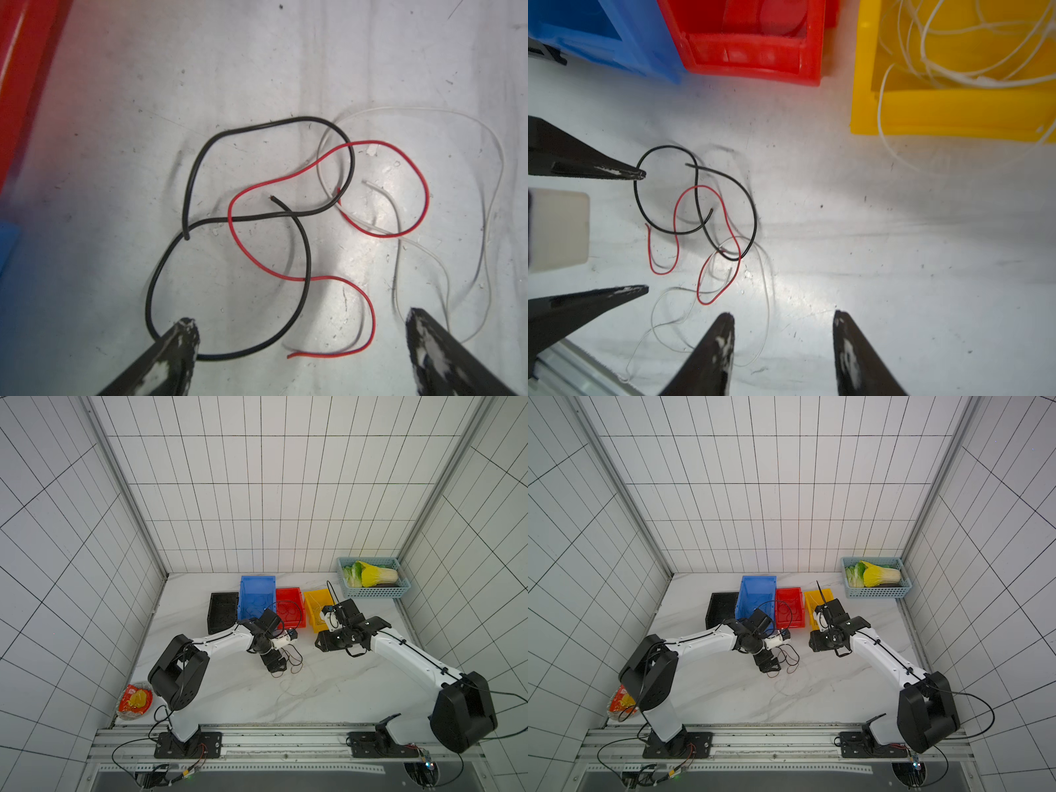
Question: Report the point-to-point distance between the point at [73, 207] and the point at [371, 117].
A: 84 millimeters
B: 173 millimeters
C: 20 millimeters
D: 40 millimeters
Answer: B

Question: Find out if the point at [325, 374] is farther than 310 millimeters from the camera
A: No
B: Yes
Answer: A

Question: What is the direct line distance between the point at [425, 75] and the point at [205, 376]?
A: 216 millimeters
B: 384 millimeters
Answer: A

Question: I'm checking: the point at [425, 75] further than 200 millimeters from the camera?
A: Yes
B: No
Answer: B

